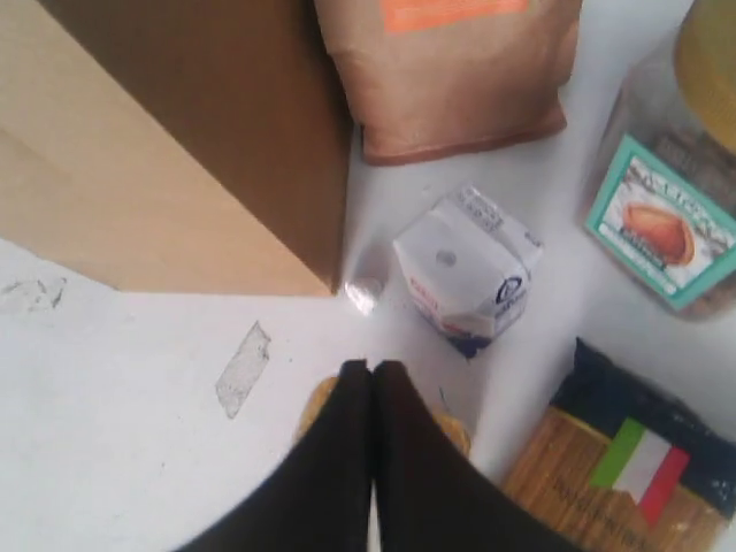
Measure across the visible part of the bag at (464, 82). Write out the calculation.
Actual span ≈ 12.0 cm
Endpoints: (343, 82), (565, 82)
Span in pixels = 565 − 343 = 222 px
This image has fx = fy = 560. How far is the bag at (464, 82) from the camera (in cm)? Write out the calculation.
Distance = focal length × actual span ÷ span in pixels = 560 × 12.0 ÷ 222 = 30.3 cm
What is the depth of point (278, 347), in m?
0.330
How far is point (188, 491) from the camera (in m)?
0.313
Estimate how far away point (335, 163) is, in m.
0.325
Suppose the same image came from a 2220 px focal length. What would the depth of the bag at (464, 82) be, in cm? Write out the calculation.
Distance = focal length × actual span ÷ span in pixels = 2220 × 12.0 ÷ 222 = 120.0 cm
